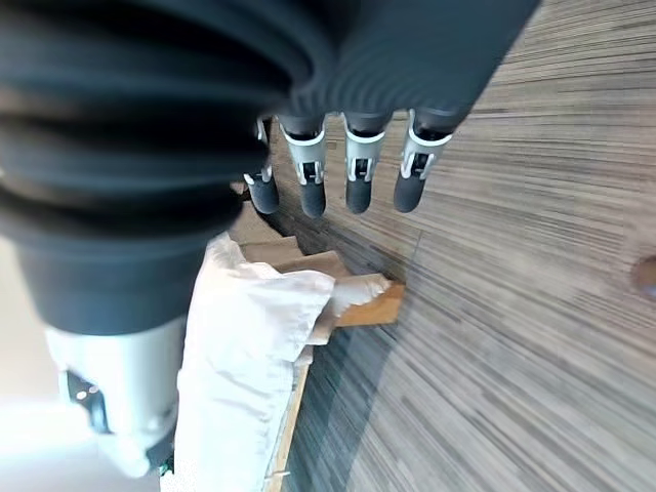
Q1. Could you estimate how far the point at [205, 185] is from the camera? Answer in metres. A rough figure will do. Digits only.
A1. 0.10

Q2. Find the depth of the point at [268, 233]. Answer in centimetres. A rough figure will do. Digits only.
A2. 107

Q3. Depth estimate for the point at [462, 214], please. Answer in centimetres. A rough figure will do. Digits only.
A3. 75

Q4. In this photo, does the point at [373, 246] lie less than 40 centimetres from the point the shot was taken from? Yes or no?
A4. No

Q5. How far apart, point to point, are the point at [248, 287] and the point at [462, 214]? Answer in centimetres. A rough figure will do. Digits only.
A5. 51

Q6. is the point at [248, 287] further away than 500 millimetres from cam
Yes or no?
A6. Yes

